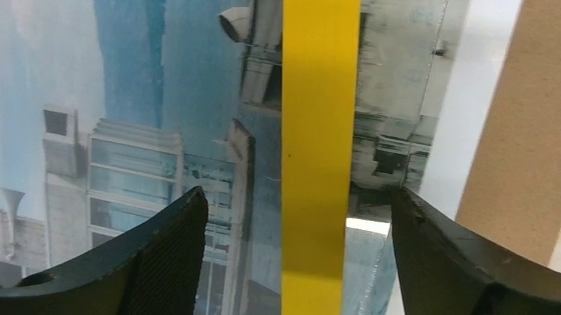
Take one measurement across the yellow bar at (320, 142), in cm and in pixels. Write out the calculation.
Actual size ~ 1.9 cm
Edges: (282, 142), (350, 143)
Apparent size = sqrt((350 - 282)**2 + (143 - 142)**2) = 68 px
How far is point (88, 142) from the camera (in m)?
0.163
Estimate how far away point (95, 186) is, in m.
0.169
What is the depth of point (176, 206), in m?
0.127
